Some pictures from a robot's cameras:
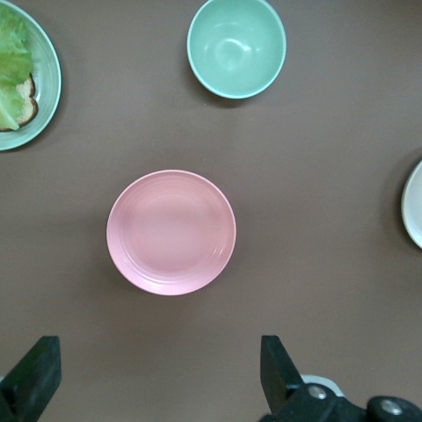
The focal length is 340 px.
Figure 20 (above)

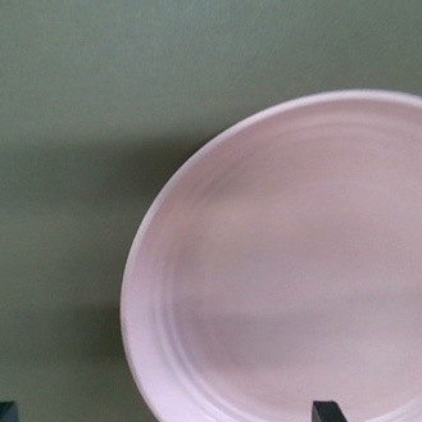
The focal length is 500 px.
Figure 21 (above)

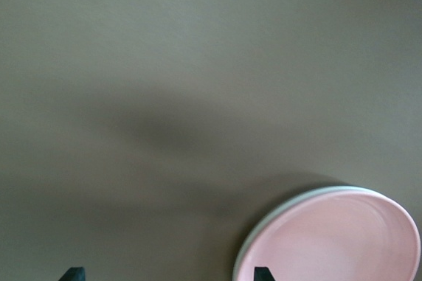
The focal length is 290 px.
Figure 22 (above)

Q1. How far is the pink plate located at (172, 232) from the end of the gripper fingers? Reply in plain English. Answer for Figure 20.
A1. Distance from the fingertips to the pink plate located at (172, 232): 0.384 meters.

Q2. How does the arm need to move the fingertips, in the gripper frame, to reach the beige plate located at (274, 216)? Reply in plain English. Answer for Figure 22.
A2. The gripper-frame move from the fingertips to the beige plate located at (274, 216) is 0.094 meters to the right, 0.003 meters up and 0.114 meters forward.

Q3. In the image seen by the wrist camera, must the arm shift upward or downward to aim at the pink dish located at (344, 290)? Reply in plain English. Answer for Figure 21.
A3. Pointing the TCP at the pink dish located at (344, 290) means moving it in the image up.

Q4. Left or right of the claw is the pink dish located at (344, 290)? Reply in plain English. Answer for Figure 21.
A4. To center on the pink dish located at (344, 290), the arm must translate right.

